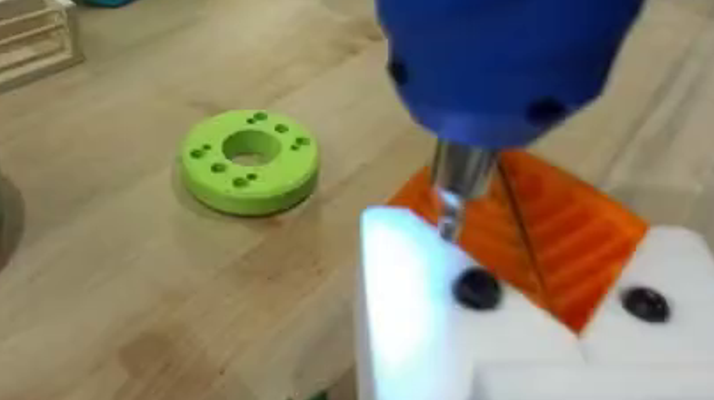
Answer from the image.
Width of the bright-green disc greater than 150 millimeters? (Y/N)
N
